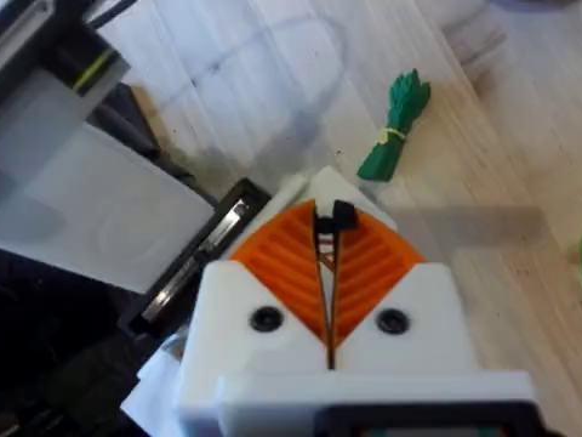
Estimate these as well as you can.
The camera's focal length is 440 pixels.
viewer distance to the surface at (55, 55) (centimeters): 14.3
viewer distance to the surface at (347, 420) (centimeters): 10.1
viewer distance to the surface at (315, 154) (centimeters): 41.4
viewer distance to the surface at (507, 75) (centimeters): 37.8
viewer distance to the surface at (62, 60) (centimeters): 14.4
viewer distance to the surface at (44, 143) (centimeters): 16.0
